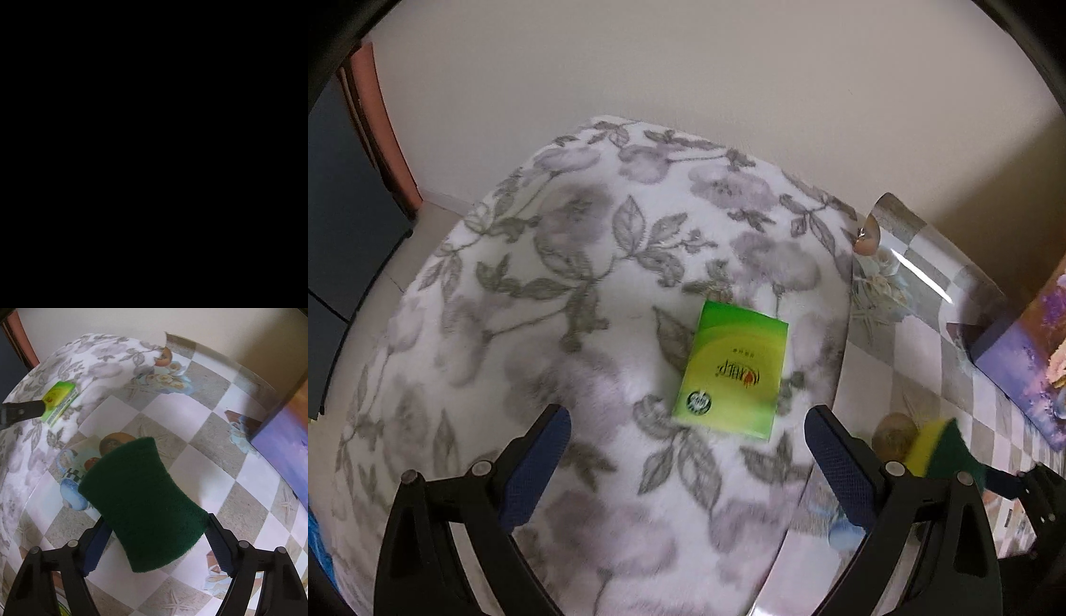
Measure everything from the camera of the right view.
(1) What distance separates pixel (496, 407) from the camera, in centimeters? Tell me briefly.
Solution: Seen from the camera, pixel (496, 407) lies at a depth of 13.4 cm.
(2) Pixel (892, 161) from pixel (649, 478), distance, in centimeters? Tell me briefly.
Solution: The real-world distance between pixel (892, 161) and pixel (649, 478) is approximately 32.4 cm.
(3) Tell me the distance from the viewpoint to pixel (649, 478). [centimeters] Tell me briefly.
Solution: From where the picture was taken, pixel (649, 478) is about 13.2 cm away.
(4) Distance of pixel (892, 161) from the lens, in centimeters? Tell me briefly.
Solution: From the lens, pixel (892, 161) is about 19.1 cm away.
